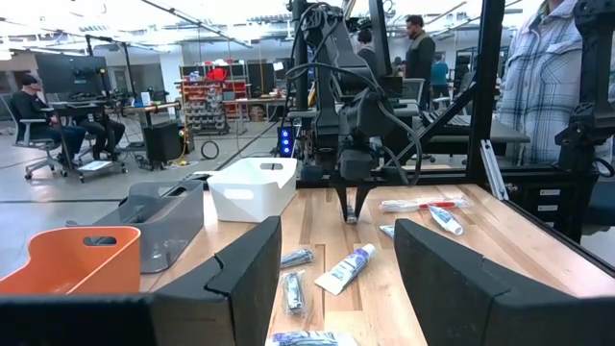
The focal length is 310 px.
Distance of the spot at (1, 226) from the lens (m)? 2.190 m
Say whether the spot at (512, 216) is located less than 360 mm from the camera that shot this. no
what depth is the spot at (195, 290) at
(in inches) 2.3 in
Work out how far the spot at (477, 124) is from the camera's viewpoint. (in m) 0.687 m
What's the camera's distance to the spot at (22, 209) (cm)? 244.7 cm
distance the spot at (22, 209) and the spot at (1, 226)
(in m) 0.290 m
